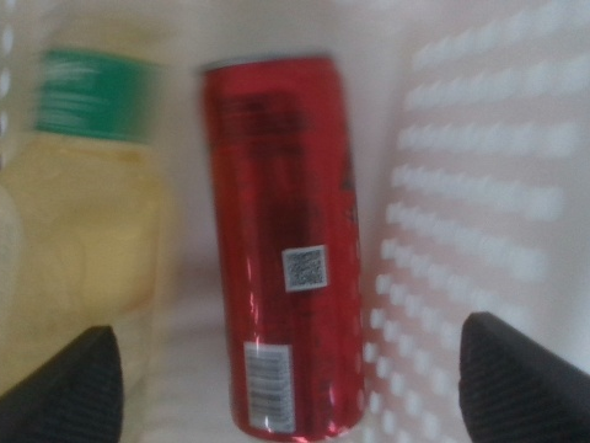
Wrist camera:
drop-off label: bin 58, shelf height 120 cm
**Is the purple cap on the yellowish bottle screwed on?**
The cap on the yellowish bottle is green, not purple.

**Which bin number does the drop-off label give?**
The label gives bin 58.

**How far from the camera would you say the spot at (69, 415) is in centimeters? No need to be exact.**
approximately 9 cm

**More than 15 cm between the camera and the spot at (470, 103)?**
yes

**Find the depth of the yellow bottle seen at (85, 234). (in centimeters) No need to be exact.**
approximately 18 cm

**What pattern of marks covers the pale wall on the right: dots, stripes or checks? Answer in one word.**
Dots

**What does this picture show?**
A red can lies beside a yellowish bottle with a green cap in a pale container with a perforated side, with dark gripper tips at the lower corners.

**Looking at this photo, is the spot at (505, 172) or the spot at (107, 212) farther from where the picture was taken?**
the spot at (505, 172)

